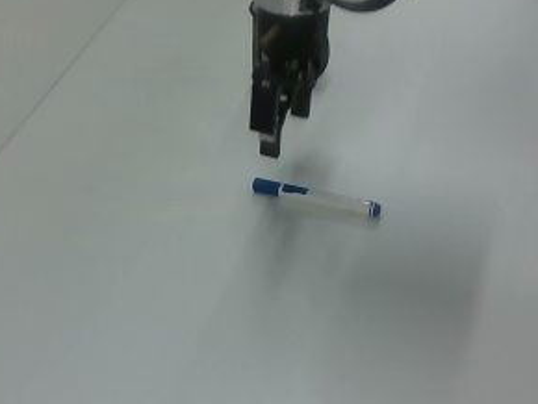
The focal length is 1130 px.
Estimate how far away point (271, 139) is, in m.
1.204
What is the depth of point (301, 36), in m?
1.141
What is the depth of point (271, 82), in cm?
115.1
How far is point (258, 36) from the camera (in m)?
1.173
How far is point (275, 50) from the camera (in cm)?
115.9
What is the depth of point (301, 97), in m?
1.273
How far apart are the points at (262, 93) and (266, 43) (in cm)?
5.3
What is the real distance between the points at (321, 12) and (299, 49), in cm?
4.3
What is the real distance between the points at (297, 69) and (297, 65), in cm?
0.6
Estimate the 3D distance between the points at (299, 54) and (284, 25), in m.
0.036
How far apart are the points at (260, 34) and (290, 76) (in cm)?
5.5
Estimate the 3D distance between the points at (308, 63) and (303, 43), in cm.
5.8
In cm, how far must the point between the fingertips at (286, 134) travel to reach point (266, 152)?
5.5
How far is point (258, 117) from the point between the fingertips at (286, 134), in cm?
8.5
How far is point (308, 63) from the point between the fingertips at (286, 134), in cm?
9.2
